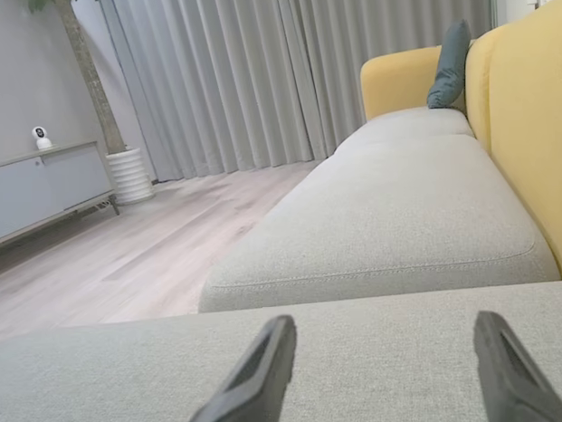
Query: Is the surface at (462, 103) at a shallower depth than the surface at (508, 77)? Answer in JSON.
Result: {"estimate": false}
Query: In this picture, how far from the camera is the surface at (260, 188) in m? Answer in JSON.
Result: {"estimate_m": 3.28}
Query: how much further back is the surface at (300, 132) compared to the surface at (110, 378)
Report lengths in m. Answer in JSON.
Result: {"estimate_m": 3.63}
